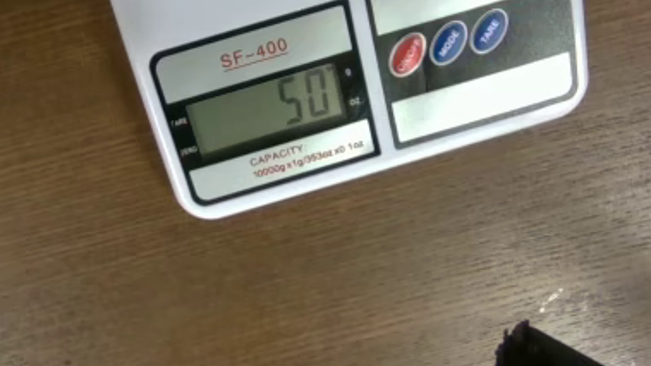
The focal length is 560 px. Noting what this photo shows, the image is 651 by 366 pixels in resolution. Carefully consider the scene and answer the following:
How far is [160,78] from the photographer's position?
0.177m

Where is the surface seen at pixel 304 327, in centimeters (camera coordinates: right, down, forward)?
(-0.9, 5.8, 22.9)

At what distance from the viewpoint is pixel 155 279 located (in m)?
0.213

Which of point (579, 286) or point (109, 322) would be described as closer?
point (109, 322)

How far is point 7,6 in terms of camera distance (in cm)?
18.2

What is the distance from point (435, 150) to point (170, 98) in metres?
0.095

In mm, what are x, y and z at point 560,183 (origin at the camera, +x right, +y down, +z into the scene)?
(92, 0, 235)

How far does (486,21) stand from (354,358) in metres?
0.140

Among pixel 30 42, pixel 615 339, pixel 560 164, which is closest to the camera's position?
pixel 30 42

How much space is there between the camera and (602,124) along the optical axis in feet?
0.765

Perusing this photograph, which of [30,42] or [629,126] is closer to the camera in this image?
[30,42]

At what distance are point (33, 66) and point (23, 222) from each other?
59 millimetres

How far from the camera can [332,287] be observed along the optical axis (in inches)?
8.95

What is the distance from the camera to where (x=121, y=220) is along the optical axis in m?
0.206

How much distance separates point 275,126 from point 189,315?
0.281ft

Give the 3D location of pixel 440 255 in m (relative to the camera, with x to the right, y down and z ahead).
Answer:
(0.045, 0.029, 0.233)

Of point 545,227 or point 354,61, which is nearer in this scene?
point 354,61

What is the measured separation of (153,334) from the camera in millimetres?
218

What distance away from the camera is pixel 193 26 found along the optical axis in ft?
0.572

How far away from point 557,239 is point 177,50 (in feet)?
0.551

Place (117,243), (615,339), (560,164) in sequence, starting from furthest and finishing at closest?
(615,339)
(560,164)
(117,243)

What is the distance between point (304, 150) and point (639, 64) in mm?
137

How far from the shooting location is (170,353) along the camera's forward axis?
0.725 ft
